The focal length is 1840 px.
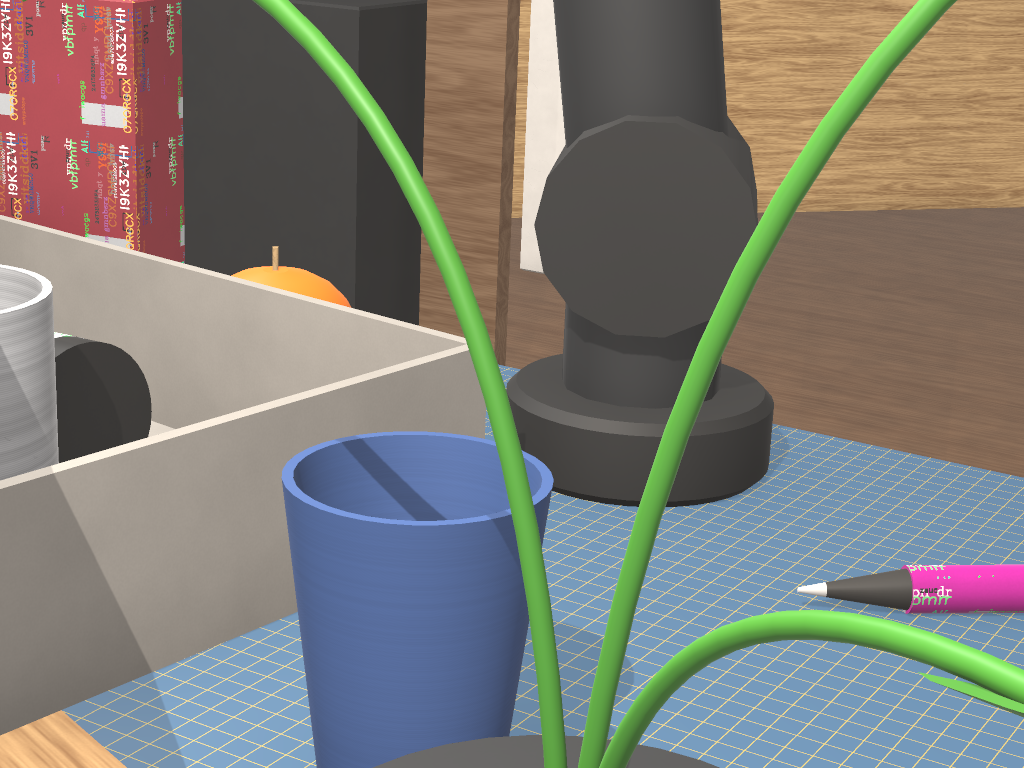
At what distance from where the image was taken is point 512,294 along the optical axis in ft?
11.87

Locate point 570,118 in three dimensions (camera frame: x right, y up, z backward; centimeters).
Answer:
(2.3, 10.5, -72.5)

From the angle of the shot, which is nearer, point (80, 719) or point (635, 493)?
point (80, 719)

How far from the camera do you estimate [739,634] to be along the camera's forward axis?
10.15 inches

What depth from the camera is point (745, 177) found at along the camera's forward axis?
2.300 ft

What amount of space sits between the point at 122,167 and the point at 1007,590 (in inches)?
16.68

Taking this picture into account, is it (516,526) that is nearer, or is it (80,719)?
(516,526)

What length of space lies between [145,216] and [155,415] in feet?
0.31

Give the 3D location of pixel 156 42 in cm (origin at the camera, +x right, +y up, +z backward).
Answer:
(-15.8, 15.1, -81.5)

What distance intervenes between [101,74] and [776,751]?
0.44 m

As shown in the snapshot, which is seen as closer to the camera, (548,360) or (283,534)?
(283,534)

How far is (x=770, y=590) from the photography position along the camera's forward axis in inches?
25.83

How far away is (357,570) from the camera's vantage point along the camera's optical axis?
1.509 ft

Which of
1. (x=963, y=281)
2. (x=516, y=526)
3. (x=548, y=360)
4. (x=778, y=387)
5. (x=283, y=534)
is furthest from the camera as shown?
(x=963, y=281)

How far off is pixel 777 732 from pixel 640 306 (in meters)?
0.21

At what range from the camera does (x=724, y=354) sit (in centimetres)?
327.0

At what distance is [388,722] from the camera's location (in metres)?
0.47

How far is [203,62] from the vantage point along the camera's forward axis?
8.664ft

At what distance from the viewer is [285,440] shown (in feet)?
1.96

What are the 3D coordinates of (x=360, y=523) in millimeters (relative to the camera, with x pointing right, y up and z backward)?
(-37, -34, -454)

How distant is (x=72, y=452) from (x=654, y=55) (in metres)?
0.26

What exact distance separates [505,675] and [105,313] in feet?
1.24

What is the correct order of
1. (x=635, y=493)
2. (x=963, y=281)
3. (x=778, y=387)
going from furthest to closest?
(x=963, y=281) > (x=778, y=387) > (x=635, y=493)
